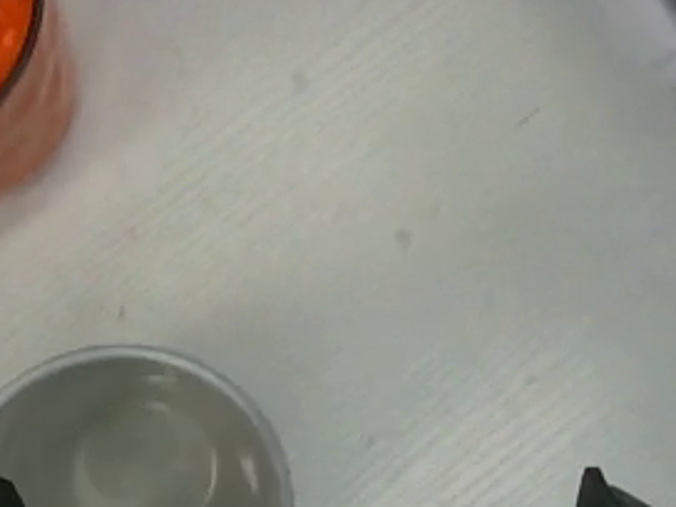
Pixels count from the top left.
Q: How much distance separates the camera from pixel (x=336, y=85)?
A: approx. 347mm
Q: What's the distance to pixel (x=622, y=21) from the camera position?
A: approx. 364mm
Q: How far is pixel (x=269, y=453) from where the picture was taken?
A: approx. 234mm
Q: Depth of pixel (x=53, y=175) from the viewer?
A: approx. 331mm
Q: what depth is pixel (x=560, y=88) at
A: approx. 358mm
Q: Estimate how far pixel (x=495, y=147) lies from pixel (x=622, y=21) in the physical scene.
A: approx. 67mm
